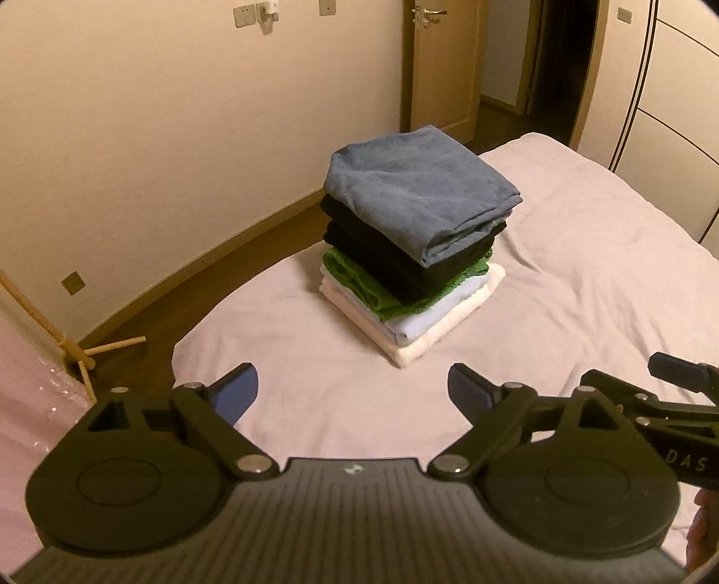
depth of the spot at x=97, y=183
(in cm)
91.9 cm
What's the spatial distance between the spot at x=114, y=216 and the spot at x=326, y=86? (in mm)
1126 mm
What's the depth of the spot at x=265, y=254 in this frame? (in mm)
1605 mm
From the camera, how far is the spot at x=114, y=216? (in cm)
105.0 cm
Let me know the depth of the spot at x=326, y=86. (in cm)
141.1 cm
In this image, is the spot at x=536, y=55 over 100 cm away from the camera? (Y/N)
Y
